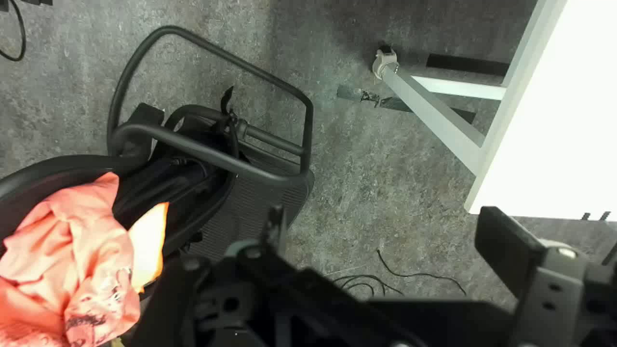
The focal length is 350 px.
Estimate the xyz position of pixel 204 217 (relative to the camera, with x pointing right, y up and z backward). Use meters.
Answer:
(-0.203, -0.083, -0.682)

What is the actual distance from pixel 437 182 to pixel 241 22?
3.506 feet

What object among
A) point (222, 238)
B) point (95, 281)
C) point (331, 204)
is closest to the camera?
point (95, 281)

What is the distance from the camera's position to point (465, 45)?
4.270ft

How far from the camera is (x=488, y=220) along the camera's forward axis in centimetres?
14.8

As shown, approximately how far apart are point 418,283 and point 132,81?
5.502 feet

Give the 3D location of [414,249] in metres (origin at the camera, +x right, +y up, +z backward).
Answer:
(0.537, -0.385, -1.805)

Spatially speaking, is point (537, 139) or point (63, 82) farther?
point (63, 82)

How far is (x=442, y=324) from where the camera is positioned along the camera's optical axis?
87mm

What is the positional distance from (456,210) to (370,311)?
177.0 centimetres

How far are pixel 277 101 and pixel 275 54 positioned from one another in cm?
17.1

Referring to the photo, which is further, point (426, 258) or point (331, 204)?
point (426, 258)

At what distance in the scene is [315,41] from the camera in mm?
1257

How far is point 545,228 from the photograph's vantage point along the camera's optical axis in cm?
178.9

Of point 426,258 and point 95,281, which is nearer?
point 95,281

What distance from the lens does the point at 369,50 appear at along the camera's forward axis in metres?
1.288

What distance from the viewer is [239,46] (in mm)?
1240

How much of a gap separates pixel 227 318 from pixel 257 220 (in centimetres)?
99.4

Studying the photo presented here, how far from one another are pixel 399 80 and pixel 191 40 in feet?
2.311

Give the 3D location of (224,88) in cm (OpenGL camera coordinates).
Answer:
(-31.3, 31.3, -129.9)

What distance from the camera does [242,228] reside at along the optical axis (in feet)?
3.583

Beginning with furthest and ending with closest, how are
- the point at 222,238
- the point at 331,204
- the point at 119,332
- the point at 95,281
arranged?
the point at 331,204
the point at 222,238
the point at 119,332
the point at 95,281

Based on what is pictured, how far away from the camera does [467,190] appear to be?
64.76 inches
